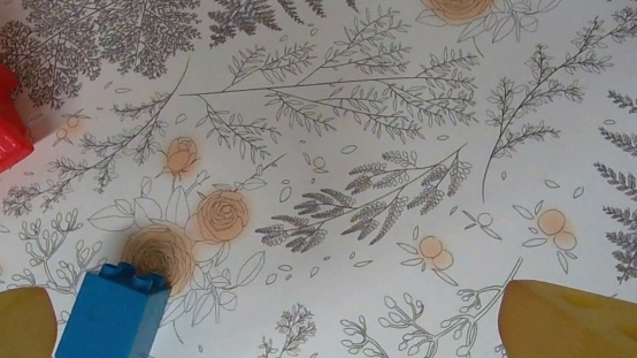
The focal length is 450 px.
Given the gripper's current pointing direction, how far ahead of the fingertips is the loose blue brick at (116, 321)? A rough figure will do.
7 cm
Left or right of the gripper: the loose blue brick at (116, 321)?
Left
